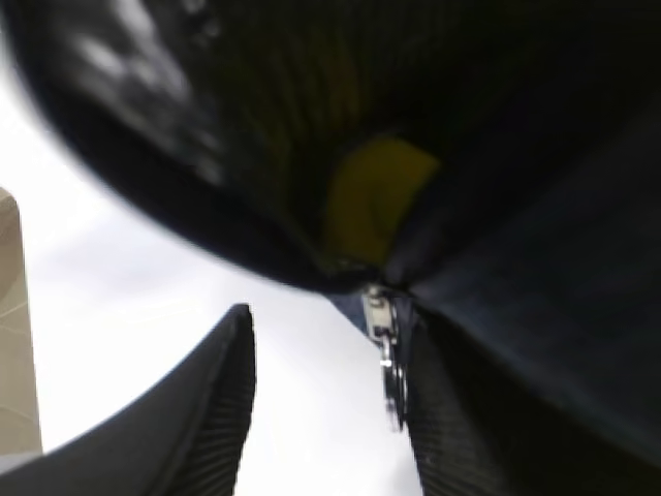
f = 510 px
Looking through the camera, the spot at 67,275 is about 24.2 centimeters away.
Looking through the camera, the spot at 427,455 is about 10.0 centimeters away.
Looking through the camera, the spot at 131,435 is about 6.9 centimeters away.
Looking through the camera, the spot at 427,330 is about 10.0 centimeters away.
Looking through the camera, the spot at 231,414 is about 9.5 centimeters away.
